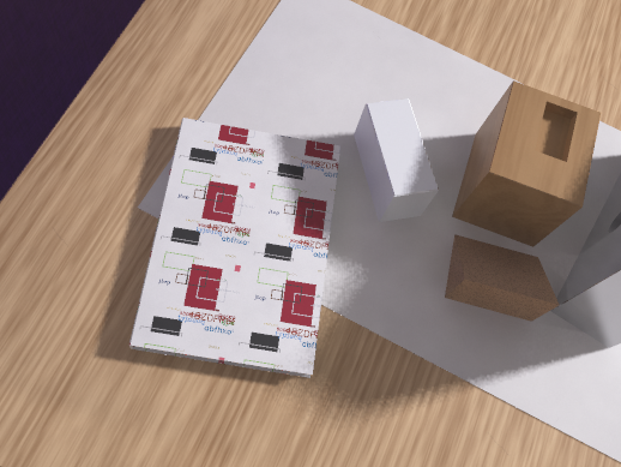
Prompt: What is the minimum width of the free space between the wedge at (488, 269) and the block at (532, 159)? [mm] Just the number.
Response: 7

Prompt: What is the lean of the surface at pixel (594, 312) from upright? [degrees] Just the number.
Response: 0

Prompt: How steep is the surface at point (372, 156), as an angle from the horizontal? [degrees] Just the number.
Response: 90

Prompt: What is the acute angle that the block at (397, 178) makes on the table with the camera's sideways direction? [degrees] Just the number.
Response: 77

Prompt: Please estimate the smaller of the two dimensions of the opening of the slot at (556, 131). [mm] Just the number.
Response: 24

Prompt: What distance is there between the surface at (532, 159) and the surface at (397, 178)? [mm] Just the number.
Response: 93

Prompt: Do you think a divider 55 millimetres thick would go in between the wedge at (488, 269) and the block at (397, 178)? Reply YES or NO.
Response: NO

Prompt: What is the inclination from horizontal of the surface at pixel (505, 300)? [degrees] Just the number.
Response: 90

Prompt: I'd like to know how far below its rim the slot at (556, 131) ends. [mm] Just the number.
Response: 9

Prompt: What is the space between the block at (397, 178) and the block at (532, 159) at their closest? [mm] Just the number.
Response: 26

